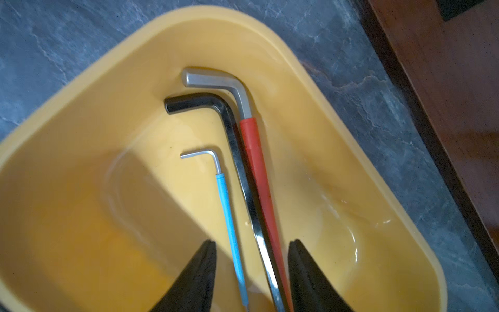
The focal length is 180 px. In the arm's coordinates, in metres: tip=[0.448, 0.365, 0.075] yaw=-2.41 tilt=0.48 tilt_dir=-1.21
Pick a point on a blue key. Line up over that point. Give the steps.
Blue key: at (229, 216)
Going straight down, the gripper lands at: (238, 216)
Gap right in the picture ≈ -0.007 m
Gap up in the picture ≈ 0.002 m
Picture right, in the arm's axes = (cos(yaw), sin(yaw)) = (cos(-2.41), sin(-2.41)) = (-0.744, -0.668)
Picture up, in the arm's axes = (-sin(yaw), cos(yaw)) = (0.668, -0.744)
Move = gap right × picture right + gap up × picture up = -0.007 × (-0.744, -0.668) + 0.002 × (0.668, -0.744) = (0.007, 0.003) m
New position = tip + move = (0.448, 0.365) + (0.007, 0.003) = (0.455, 0.368) m
Distance to move = √(0.007² + 0.003²) = 0.008 m
Lined up before the move (within 0.02 m)? 0.008 < 0.02, so yes
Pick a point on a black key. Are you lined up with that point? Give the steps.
Black key: at (242, 173)
Going straight down, the gripper lands at: (238, 216)
Gap right in the picture ≈ 0.002 m
Gap up in the picture ≈ 0.036 m
Picture right, in the arm's axes = (cos(yaw), sin(yaw)) = (cos(-2.41), sin(-2.41)) = (-0.744, -0.668)
Picture up, in the arm's axes = (-sin(yaw), cos(yaw)) = (0.668, -0.744)
Move = gap right × picture right + gap up × picture up = 0.002 × (-0.744, -0.668) + 0.036 × (0.668, -0.744) = (0.023, -0.028) m
New position = tip + move = (0.448, 0.365) + (0.023, -0.028) = (0.471, 0.337) m
Distance to move = √(0.023² + (-0.028)²) = 0.036 m
Lined up (within 0.02 m)? 0.036 ≥ 0.02, so no
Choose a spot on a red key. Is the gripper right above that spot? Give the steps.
Red key: at (256, 167)
Going straight down, the gripper lands at: (238, 216)
Gap right in the picture ≈ 0.013 m
Gap up in the picture ≈ 0.040 m
Picture right, in the arm's axes = (cos(yaw), sin(yaw)) = (cos(-2.41), sin(-2.41)) = (-0.744, -0.668)
Picture up, in the arm's axes = (-sin(yaw), cos(yaw)) = (0.668, -0.744)
Move = gap right × picture right + gap up × picture up = 0.013 × (-0.744, -0.668) + 0.040 × (0.668, -0.744) = (0.017, -0.038) m
New position = tip + move = (0.448, 0.365) + (0.017, -0.038) = (0.465, 0.327) m
Distance to move = √(0.017² + (-0.038)²) = 0.042 m
Lined up (within 0.02 m)? 0.042 ≥ 0.02, so no
